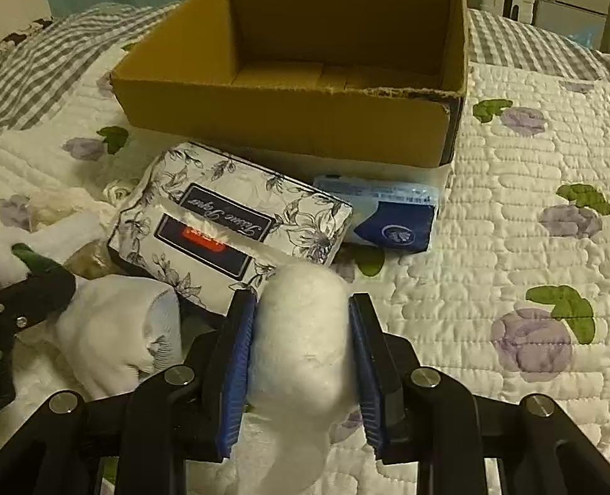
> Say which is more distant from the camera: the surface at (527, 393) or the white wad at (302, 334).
surface at (527, 393)
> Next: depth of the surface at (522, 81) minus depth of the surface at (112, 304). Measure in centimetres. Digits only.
16.8
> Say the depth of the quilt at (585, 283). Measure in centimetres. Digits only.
18.8
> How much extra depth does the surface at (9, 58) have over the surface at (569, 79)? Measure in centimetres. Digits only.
17.4
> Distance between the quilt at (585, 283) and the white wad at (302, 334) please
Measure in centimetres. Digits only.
19.0
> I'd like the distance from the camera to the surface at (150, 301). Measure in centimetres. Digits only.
16.0
